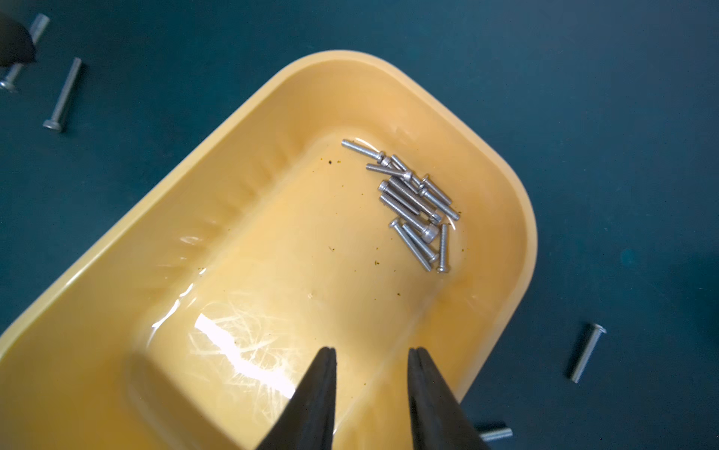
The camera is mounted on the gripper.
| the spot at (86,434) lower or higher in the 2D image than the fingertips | lower |
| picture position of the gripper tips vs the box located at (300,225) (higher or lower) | lower |
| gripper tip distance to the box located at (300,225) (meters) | 0.12 |
